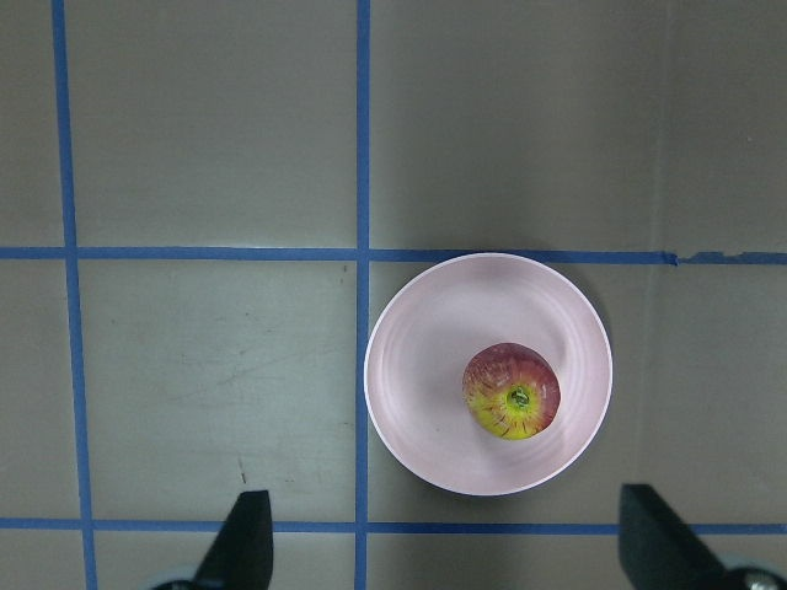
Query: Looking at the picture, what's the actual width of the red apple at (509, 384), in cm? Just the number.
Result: 6.7
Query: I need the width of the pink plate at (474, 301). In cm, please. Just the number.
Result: 19.9
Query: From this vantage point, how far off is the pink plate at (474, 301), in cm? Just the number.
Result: 47.0
